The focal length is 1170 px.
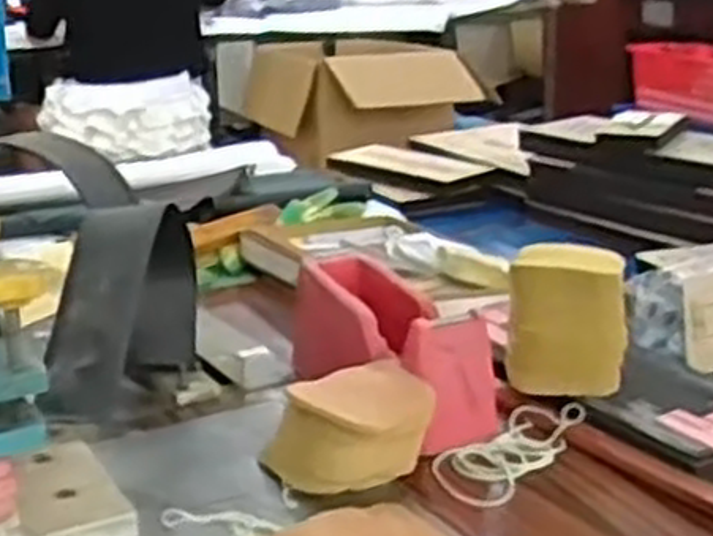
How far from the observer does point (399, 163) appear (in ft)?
4.906

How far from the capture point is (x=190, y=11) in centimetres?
263.2

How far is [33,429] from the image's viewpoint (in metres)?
0.552

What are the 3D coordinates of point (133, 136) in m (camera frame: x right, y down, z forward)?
(-0.502, -0.295, 2.587)

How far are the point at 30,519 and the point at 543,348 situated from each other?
411 mm

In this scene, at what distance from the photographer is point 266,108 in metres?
2.943

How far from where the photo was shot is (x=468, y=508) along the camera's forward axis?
0.766 metres

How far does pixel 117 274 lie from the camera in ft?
2.576

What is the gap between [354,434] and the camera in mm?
744

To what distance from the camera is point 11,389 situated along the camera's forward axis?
545 mm

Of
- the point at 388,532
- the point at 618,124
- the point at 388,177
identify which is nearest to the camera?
the point at 388,532

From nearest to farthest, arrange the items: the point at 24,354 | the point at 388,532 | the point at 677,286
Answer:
1. the point at 24,354
2. the point at 388,532
3. the point at 677,286

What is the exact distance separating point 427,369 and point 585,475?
0.124 metres

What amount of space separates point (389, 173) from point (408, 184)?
0.033 metres

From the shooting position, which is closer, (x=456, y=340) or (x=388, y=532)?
(x=388, y=532)

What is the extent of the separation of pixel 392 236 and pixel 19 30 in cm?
170.9

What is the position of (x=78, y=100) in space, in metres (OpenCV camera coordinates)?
(-0.626, -0.377, 2.569)

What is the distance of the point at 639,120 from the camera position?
1.274 m

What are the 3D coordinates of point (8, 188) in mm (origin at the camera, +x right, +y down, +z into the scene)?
(-296, -67, 972)

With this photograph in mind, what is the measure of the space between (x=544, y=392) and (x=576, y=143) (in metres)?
0.492

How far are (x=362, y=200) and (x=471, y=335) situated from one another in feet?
1.728

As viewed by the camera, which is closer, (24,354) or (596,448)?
(24,354)

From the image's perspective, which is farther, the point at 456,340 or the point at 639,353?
the point at 639,353
